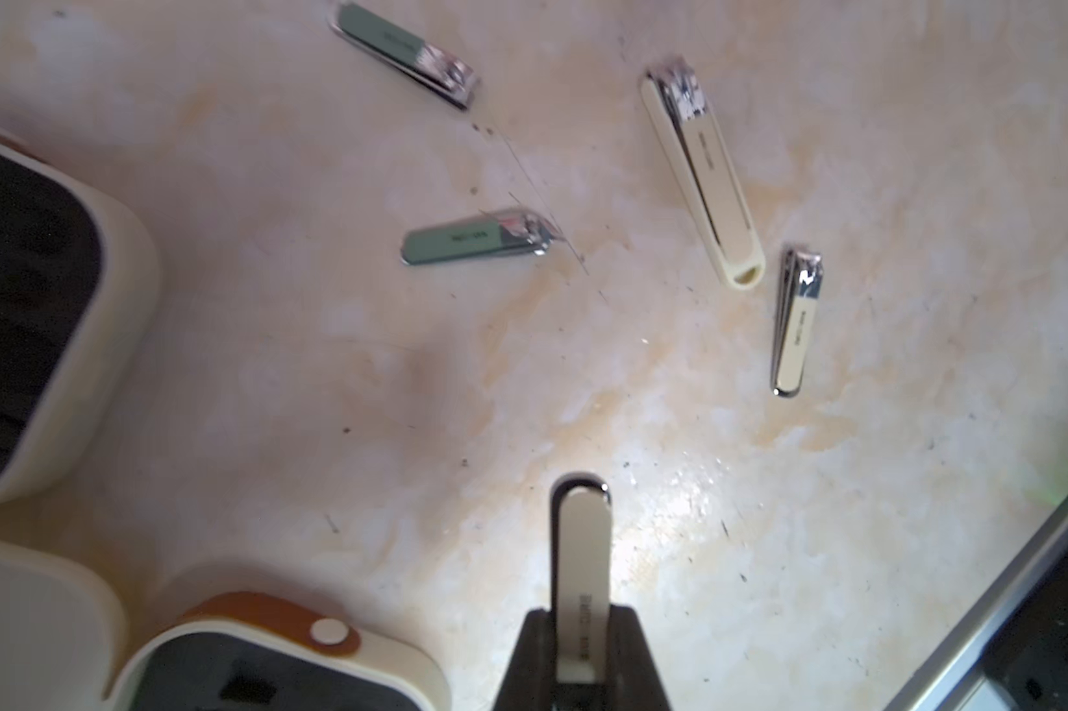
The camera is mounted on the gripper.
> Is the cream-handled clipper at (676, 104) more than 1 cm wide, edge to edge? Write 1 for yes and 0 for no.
1
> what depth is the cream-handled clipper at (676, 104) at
Close to 17.1 cm.
